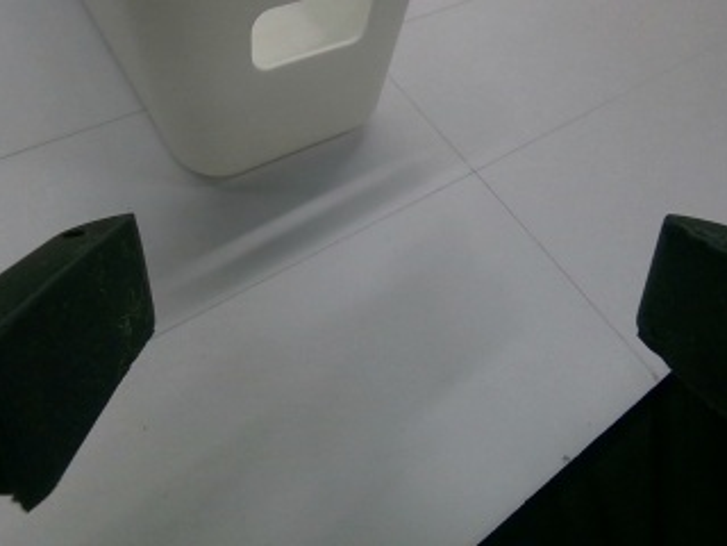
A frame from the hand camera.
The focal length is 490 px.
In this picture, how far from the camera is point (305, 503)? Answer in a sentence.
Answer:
Point (305, 503) has a depth from the camera of 14cm.
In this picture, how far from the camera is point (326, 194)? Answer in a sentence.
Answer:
Point (326, 194) has a depth from the camera of 20cm.
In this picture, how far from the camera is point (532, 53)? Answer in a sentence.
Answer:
Point (532, 53) has a depth from the camera of 26cm.
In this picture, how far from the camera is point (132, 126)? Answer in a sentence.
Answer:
Point (132, 126) has a depth from the camera of 20cm.
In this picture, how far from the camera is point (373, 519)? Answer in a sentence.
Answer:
Point (373, 519) has a depth from the camera of 14cm.
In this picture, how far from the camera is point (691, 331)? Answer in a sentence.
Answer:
Point (691, 331) has a depth from the camera of 8cm.
